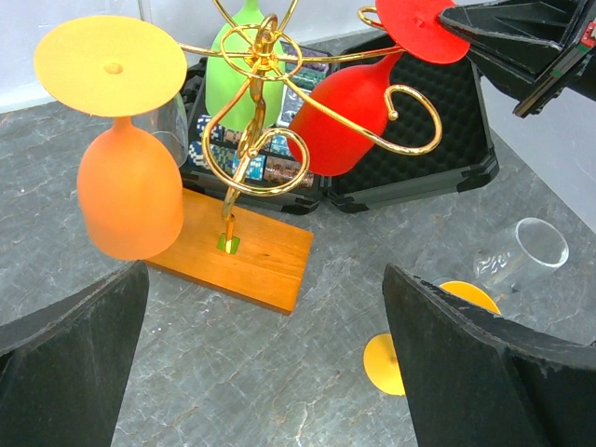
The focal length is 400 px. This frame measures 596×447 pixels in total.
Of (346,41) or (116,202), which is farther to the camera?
(346,41)

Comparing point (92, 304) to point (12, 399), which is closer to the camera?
point (12, 399)

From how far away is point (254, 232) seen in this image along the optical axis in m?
0.541

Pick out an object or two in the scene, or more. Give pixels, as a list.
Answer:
- orange glass [129, 191]

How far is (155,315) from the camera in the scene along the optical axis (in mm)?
476

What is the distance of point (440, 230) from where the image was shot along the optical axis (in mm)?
641

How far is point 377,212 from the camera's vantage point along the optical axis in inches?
24.90

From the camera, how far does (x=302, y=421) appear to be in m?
0.455

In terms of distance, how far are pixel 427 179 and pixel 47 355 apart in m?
0.474

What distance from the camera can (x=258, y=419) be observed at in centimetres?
44.5

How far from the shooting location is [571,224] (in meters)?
0.714

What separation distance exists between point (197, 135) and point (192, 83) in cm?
14.3

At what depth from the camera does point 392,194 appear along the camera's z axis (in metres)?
0.527

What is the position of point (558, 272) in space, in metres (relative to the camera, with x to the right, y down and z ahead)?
(0.406, 0.077, 0.653)

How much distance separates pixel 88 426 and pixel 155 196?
0.204 m

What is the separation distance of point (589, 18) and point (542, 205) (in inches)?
20.79

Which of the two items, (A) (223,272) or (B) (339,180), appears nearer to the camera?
(A) (223,272)

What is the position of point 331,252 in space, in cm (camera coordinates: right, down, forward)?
(4.6, 4.2, 57.7)
